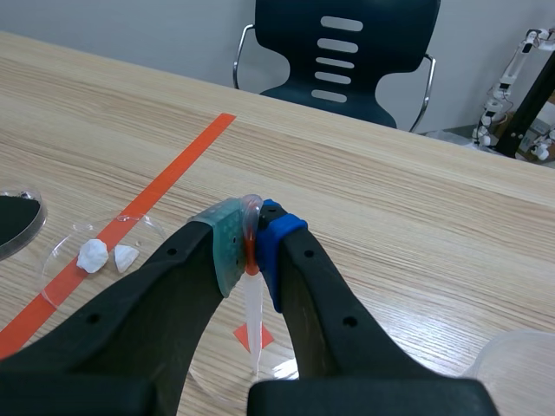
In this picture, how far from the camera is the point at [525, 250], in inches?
11.6 in.
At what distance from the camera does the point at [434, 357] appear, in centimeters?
22.5 cm.
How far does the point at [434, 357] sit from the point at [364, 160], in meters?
0.207 m.
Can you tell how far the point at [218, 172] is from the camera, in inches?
13.3 in.
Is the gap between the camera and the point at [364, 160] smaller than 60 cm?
Yes.
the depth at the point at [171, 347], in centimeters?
8.1 cm.
